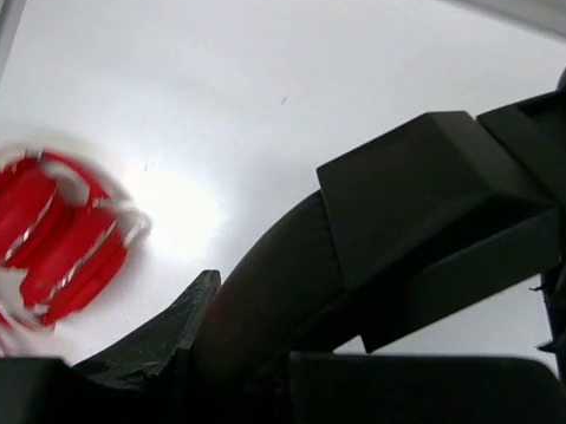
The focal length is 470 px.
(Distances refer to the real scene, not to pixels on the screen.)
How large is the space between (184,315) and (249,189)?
12.42 inches

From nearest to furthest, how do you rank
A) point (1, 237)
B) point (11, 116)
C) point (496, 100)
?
1. point (1, 237)
2. point (11, 116)
3. point (496, 100)

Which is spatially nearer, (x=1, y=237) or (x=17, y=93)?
(x=1, y=237)

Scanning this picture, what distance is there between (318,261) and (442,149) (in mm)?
22

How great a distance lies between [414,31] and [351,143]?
115mm

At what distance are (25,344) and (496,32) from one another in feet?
1.665

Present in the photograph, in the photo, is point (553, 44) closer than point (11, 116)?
No

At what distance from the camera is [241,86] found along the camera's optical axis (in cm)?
41.4

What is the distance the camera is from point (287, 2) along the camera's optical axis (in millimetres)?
418

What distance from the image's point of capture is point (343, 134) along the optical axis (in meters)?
0.420

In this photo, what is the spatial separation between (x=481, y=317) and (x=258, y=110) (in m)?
0.274

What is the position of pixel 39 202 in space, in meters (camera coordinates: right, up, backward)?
(-0.181, 0.007, -0.333)

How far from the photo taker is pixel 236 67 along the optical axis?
1.358ft

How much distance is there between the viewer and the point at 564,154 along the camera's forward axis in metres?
0.061

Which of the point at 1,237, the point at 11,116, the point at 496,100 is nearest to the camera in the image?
the point at 1,237

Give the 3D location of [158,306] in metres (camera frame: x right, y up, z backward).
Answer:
(-0.111, -0.085, -0.405)

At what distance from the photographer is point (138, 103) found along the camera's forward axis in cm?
40.7

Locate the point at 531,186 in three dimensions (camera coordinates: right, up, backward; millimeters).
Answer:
(29, 3, -57)

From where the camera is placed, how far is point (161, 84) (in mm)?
408

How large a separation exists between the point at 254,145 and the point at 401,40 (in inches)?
6.33

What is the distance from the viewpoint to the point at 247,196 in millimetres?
413

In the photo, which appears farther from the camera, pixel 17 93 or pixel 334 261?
pixel 17 93

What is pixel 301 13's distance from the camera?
41.9 centimetres
